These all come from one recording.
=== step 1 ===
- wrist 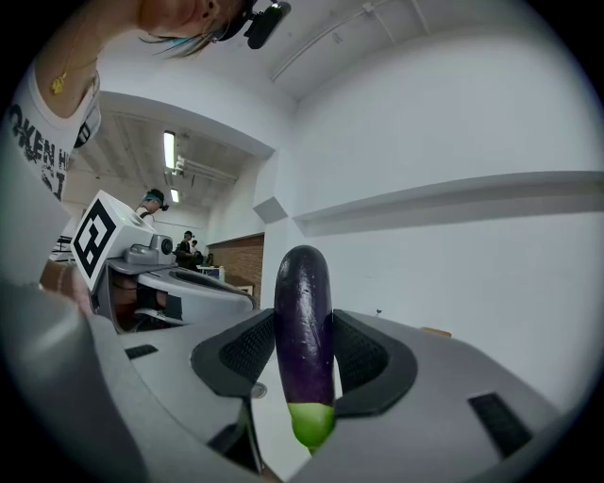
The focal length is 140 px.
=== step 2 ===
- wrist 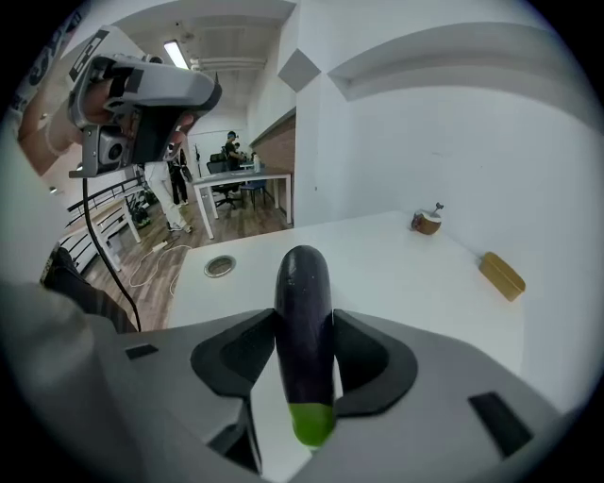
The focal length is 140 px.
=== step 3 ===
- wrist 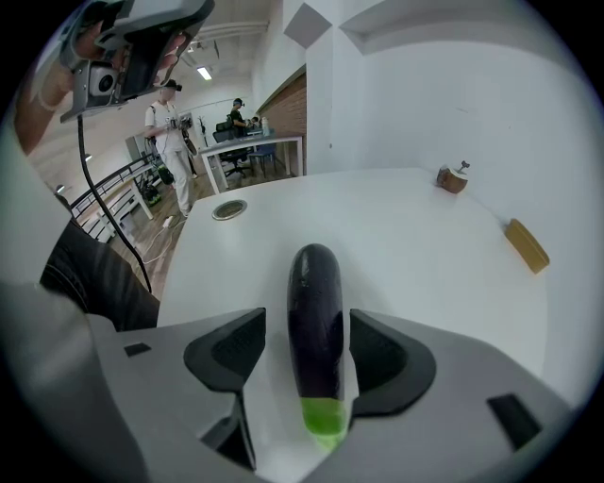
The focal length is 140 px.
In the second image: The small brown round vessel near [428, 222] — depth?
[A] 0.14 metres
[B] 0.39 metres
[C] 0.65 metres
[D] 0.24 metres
B
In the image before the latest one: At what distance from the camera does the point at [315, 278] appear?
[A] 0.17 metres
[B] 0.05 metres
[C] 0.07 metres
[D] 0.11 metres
D
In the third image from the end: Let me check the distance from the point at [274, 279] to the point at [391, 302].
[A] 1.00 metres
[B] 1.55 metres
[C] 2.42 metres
A
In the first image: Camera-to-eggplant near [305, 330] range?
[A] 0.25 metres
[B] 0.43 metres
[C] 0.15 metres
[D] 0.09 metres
D
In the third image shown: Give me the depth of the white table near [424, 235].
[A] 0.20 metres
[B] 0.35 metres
A
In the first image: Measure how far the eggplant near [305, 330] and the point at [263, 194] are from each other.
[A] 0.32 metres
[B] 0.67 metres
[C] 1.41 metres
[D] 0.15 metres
C
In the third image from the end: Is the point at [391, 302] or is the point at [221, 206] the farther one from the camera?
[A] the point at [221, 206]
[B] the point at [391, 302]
A
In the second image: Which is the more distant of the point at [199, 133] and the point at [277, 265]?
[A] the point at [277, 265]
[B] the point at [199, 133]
B
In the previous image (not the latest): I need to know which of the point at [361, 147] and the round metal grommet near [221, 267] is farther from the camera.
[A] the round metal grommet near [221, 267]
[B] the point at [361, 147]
B
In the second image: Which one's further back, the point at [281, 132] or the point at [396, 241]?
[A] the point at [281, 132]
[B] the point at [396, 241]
A
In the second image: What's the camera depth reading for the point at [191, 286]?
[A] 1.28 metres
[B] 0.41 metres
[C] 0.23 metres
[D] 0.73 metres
C
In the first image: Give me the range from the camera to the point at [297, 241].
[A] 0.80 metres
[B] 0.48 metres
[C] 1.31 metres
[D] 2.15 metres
C
